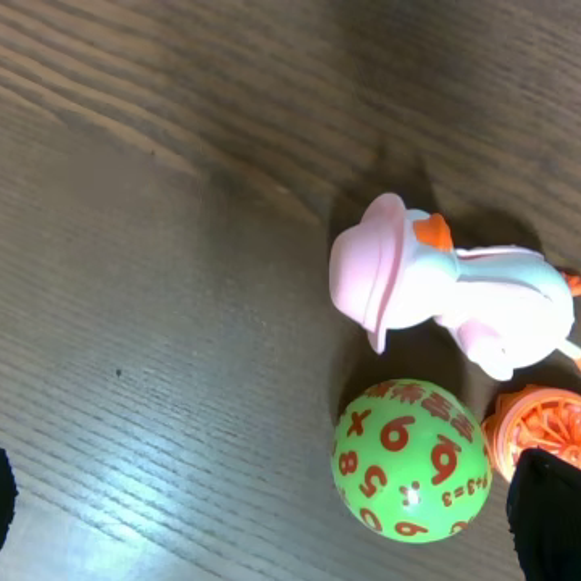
Hauling the white-and-pink toy over to the pink hat, which side of the white-and-pink toy is the trailing side, right or left?
A: right B: left
=> A
If you cut the photo vertically between the white-and-pink toy and the pink hat, would the pink hat be on the left-hand piece?
A: no B: yes
=> B
